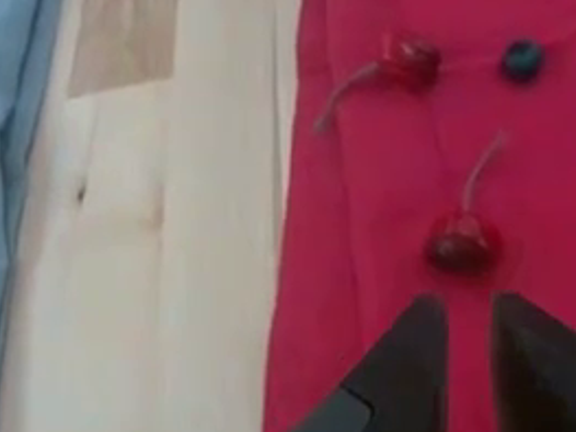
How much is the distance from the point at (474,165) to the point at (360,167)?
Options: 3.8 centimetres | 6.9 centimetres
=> 3.8 centimetres
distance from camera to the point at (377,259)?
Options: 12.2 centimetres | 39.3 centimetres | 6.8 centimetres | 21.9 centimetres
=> 21.9 centimetres
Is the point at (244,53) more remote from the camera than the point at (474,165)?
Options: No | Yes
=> Yes
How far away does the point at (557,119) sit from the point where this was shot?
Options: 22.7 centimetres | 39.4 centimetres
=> 22.7 centimetres
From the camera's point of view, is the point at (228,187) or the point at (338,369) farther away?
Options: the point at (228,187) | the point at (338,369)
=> the point at (228,187)
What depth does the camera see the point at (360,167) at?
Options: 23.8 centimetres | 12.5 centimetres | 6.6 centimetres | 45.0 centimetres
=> 23.8 centimetres
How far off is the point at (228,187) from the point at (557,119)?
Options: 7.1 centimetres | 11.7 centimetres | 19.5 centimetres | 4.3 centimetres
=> 11.7 centimetres
